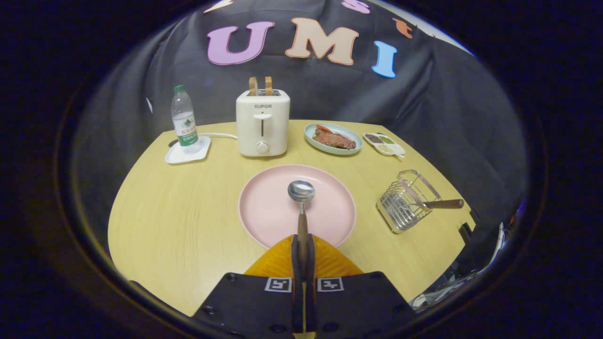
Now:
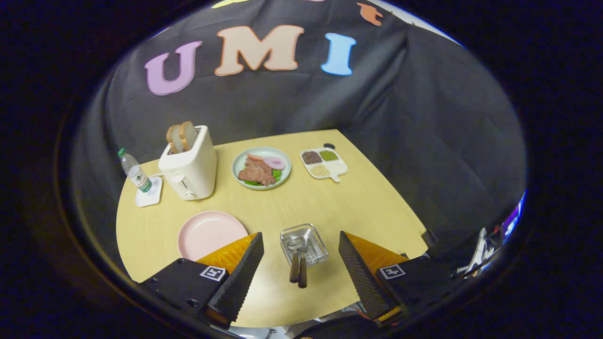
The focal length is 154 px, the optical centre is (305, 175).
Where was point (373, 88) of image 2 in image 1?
[410, 92]
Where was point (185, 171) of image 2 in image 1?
[275, 110]
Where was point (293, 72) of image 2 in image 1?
[349, 68]
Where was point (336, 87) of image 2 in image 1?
[382, 87]
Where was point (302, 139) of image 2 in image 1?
[357, 126]
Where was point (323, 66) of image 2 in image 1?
[373, 67]
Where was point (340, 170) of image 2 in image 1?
[400, 151]
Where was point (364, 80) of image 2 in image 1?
[404, 85]
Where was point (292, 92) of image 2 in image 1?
[349, 84]
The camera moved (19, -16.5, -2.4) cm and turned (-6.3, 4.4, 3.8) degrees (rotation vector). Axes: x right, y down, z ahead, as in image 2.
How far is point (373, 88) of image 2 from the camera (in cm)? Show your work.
Same point in image 1: (410, 92)
Lens distortion: too large to triangulate
Estimated depth ≈ 62.9 cm
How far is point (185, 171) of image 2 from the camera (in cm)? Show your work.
Same point in image 1: (275, 110)
Lens distortion: too large to triangulate
Estimated depth ≈ 28.5 cm
